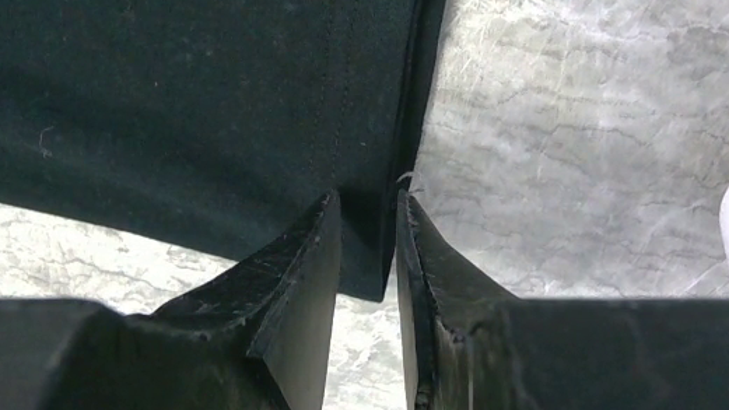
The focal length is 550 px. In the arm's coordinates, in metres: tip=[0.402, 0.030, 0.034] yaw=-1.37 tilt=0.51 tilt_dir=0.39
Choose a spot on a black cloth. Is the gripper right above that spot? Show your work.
Black cloth: at (186, 0)
Spot straight below the gripper: (375, 177)
Gap right in the picture ≈ -0.052 m
Gap up in the picture ≈ 0.052 m
Picture right, in the arm's axes = (cos(yaw), sin(yaw)) = (cos(-1.37), sin(-1.37)) = (0.199, -0.980)
Picture up, in the arm's axes = (-sin(yaw), cos(yaw)) = (0.980, 0.199)
Move = gap right × picture right + gap up × picture up = -0.052 × (0.199, -0.980) + 0.052 × (0.980, 0.199) = (0.041, 0.061) m
New position = tip + move = (0.402, 0.030) + (0.041, 0.061) = (0.443, 0.091) m
Length of the move = √(0.041² + 0.061²) = 0.073 m
Lined up (within 0.02 m)? 0.073 ≥ 0.02, so no
